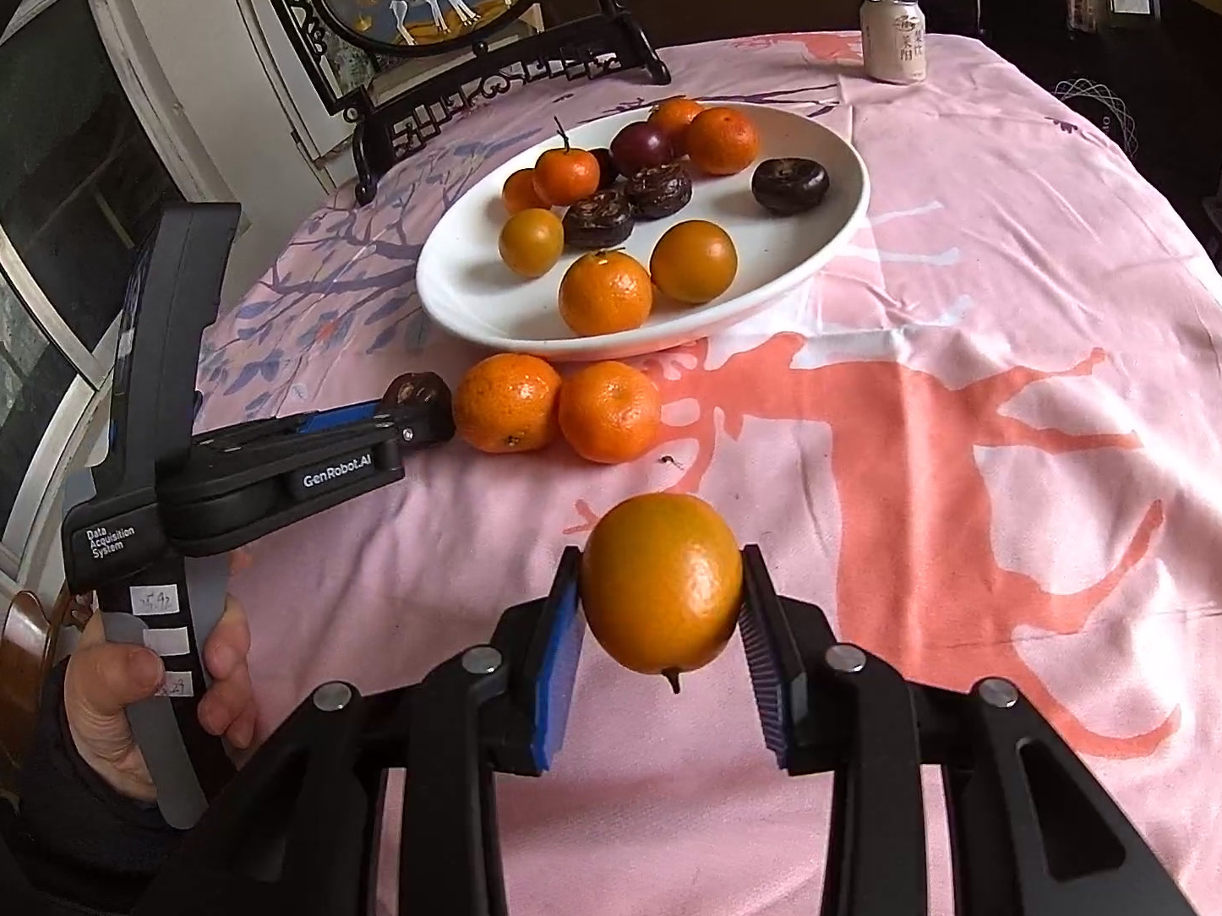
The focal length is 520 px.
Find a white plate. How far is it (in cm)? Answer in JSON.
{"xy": [472, 296], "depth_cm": 26.8}
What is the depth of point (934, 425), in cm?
17.2
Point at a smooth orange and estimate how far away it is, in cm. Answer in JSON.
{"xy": [661, 566], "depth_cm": 9.8}
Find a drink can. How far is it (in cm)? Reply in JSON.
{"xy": [891, 21], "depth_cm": 33.2}
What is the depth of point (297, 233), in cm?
49.1
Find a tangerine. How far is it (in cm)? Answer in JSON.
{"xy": [609, 402], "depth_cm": 18.2}
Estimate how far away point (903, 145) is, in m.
0.29
